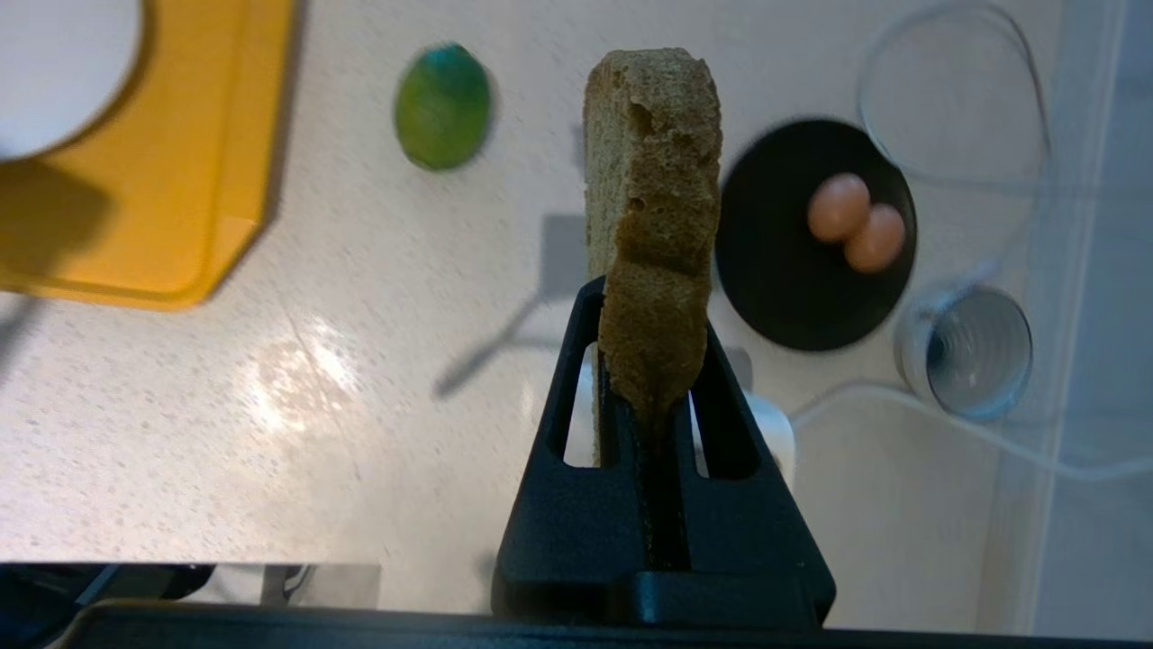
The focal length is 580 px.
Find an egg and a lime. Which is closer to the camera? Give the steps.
Egg: at (839, 205), depth ≈ 45.0 cm
Lime: at (442, 97), depth ≈ 38.0 cm
Compare the depths: 38.0 < 45.0
Answer: lime
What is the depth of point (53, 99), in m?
0.36
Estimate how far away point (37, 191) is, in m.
0.37
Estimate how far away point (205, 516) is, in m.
0.40
